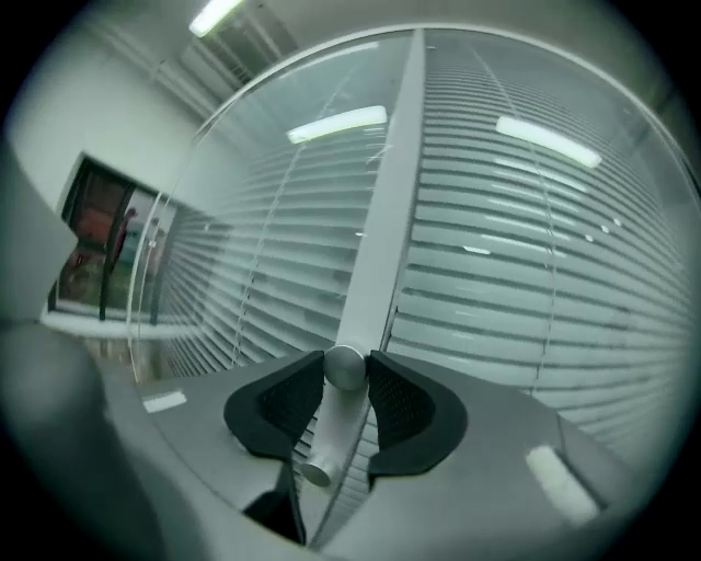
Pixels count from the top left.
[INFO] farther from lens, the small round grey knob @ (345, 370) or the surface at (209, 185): The surface at (209, 185)
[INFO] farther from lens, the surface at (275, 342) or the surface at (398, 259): The surface at (275, 342)
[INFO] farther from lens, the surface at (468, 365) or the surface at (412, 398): The surface at (468, 365)
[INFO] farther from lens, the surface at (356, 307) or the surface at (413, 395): The surface at (356, 307)
